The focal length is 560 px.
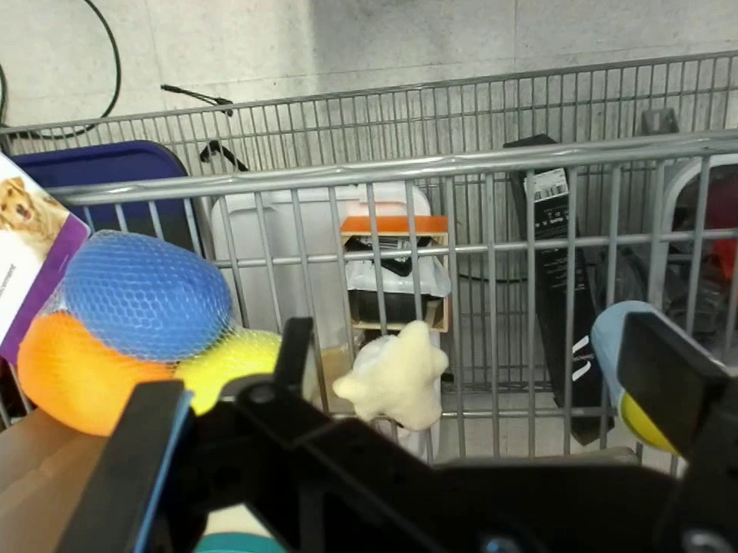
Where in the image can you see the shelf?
[430,163]

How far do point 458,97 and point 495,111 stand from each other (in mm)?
65

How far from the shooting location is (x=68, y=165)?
72.7 cm

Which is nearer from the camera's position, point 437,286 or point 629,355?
point 629,355

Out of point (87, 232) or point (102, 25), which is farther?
point (102, 25)

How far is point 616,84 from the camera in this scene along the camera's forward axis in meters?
0.893

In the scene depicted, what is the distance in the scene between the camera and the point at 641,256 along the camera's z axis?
0.807 m

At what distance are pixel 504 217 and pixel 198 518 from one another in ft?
2.898

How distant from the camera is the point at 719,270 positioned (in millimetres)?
719

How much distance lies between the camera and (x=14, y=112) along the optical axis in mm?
1021

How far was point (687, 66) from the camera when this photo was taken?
2.875ft

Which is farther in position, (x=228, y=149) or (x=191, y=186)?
(x=228, y=149)

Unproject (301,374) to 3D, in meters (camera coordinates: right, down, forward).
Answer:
(-0.015, 0.022, 0.126)

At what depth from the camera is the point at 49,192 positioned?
0.327 meters

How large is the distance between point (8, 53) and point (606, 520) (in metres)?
1.202

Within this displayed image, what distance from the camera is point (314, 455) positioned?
0.089m

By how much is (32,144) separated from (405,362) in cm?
101.7

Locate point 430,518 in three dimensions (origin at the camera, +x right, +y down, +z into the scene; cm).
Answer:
(0.8, 3.1, 7.3)
